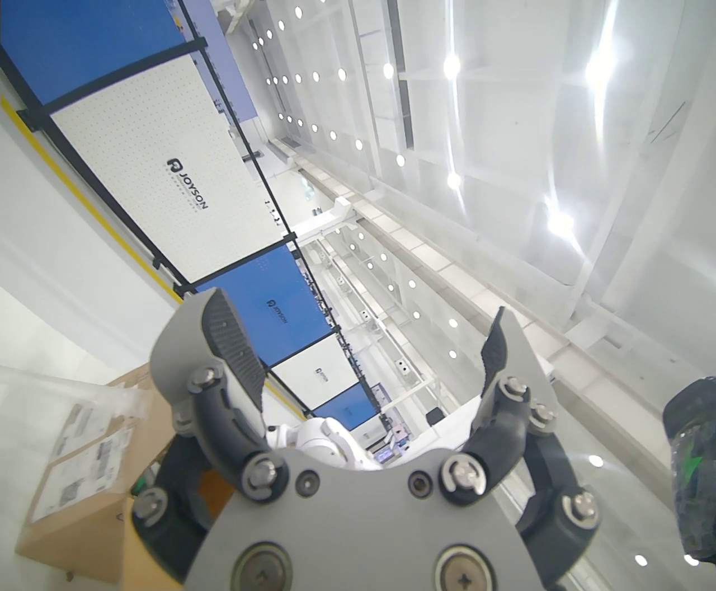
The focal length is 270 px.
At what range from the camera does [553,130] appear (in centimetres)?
527.7

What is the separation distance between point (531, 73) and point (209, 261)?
22.419 feet

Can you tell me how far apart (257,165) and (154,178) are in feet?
2.49

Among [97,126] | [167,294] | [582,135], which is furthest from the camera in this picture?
[582,135]

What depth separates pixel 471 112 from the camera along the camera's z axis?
21.892ft

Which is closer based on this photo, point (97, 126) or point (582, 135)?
point (97, 126)

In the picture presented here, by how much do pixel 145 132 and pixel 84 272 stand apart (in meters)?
1.03

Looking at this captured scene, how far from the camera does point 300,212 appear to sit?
1393.6 centimetres

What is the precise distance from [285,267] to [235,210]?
0.75 meters

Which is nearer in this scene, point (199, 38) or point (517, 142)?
point (199, 38)

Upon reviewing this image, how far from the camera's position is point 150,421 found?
331mm

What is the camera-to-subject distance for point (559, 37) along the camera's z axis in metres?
4.22

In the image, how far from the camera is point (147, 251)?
7.237 feet

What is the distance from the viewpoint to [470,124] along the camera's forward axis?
6.88 metres

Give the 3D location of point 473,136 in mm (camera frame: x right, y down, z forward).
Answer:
(2900, -4273, 7004)

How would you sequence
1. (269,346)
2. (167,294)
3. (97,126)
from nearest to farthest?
(97,126) < (167,294) < (269,346)

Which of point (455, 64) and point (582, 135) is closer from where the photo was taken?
point (582, 135)

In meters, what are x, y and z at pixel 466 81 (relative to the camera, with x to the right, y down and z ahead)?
(2.498, -5.298, 6.355)

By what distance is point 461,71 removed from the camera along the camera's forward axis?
6.31m

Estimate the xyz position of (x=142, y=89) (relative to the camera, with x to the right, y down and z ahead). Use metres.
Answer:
(-1.436, -1.331, 1.592)

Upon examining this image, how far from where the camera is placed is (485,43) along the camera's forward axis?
546.4 centimetres

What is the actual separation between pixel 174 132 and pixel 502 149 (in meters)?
7.14

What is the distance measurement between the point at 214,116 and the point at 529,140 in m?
6.59
